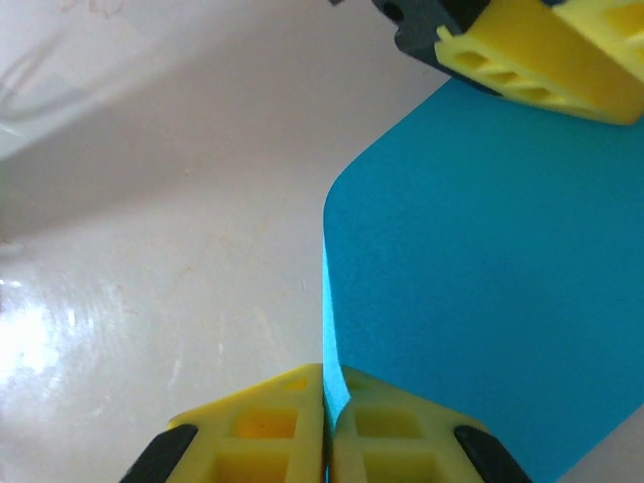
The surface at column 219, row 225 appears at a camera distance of 7.1 inches.
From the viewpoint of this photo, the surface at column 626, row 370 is 4.1 inches away.
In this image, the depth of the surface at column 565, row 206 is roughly 4.7 inches.
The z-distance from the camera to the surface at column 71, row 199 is 9.3 inches.
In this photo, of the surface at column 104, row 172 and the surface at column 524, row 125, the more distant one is the surface at column 104, row 172.
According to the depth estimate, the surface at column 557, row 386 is 4.3 inches from the camera.
